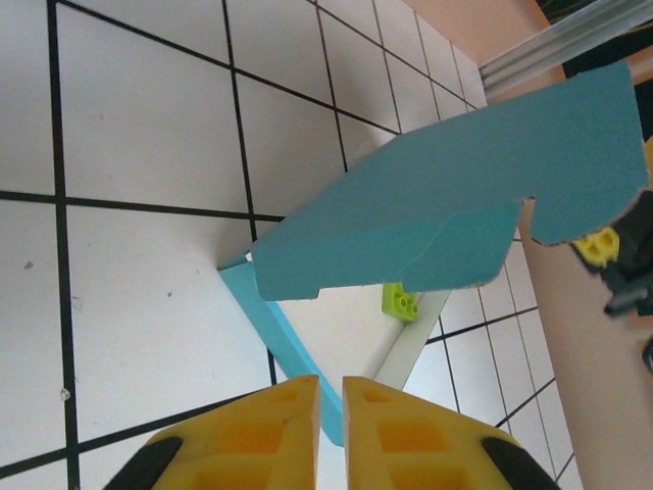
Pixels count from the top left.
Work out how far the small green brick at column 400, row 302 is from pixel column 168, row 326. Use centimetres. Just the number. 18.5
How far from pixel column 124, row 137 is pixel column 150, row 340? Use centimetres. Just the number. 9.9
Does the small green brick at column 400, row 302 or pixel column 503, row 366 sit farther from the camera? pixel column 503, row 366
